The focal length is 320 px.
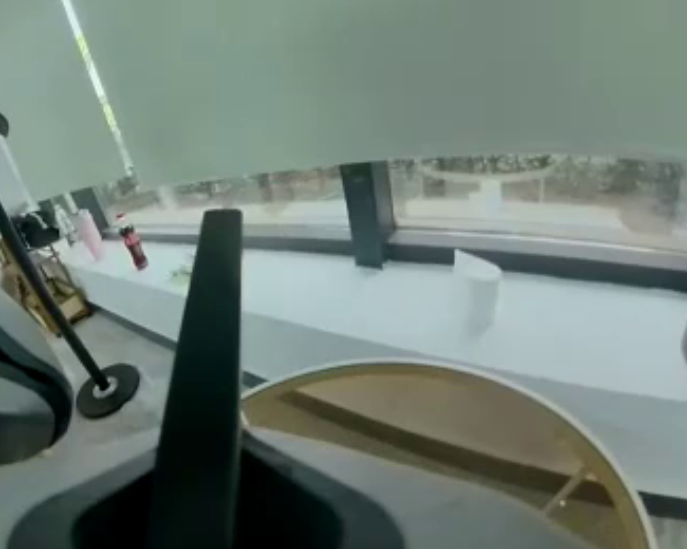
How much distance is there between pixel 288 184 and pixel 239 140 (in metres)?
0.303

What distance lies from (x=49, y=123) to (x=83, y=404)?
1.531 meters

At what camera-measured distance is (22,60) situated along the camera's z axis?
901 mm

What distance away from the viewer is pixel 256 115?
0.741 m

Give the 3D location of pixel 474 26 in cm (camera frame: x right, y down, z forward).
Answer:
(26.4, -41.9, 49.9)

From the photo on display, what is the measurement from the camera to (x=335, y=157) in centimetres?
74.0

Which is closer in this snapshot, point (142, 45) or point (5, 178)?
point (142, 45)

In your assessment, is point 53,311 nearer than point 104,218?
Yes

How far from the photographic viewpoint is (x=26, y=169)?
61.20 inches

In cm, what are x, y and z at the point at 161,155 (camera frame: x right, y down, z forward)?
(-61.0, -42.9, 94.2)

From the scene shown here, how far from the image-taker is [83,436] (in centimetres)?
93.8

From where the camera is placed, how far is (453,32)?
517 millimetres

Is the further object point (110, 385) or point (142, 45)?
point (110, 385)

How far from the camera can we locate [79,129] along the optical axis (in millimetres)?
1044

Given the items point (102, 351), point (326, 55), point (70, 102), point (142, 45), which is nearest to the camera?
point (326, 55)

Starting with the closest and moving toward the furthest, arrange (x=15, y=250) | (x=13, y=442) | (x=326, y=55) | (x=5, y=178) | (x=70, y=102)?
(x=13, y=442), (x=326, y=55), (x=15, y=250), (x=70, y=102), (x=5, y=178)

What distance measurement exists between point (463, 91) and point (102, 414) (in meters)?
1.602

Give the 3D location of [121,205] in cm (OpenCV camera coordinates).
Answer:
(-133.5, -43.4, 160.4)

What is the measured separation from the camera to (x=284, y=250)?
3.638ft

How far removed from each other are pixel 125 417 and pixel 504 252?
4.689 feet

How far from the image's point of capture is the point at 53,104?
101.2cm

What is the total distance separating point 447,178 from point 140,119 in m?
1.011

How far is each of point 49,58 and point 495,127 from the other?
68.22 inches
